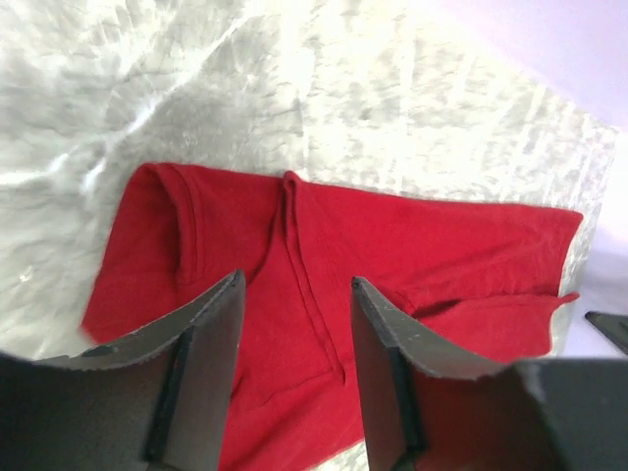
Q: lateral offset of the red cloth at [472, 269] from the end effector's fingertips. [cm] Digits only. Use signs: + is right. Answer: 17.7
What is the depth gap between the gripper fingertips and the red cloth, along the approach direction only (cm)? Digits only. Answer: 15.9
